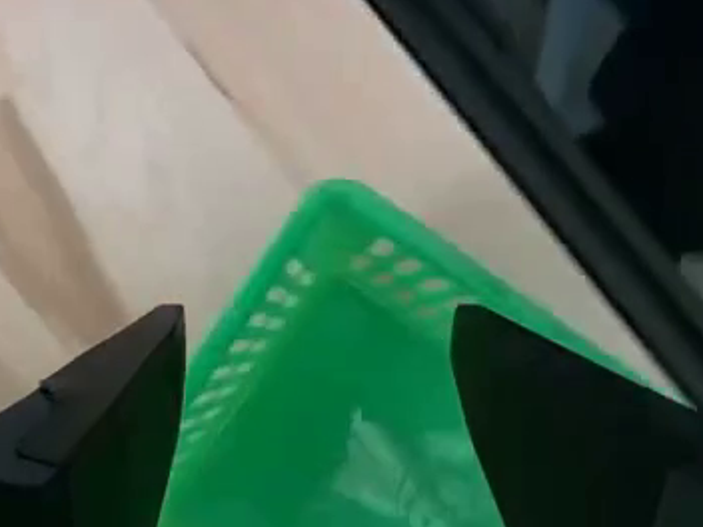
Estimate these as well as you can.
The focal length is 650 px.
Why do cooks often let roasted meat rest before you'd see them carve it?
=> Resting helps the meat hold on to its juices when it's cut.
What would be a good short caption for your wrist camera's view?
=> Gripper above a green plastic basket
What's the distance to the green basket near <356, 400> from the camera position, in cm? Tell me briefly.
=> 18.8 cm, roughly.
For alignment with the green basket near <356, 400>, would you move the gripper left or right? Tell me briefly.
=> Right!
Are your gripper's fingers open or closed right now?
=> My gripper is open, with a wide gap between the two fingers.
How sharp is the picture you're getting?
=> Rather blurry and soft
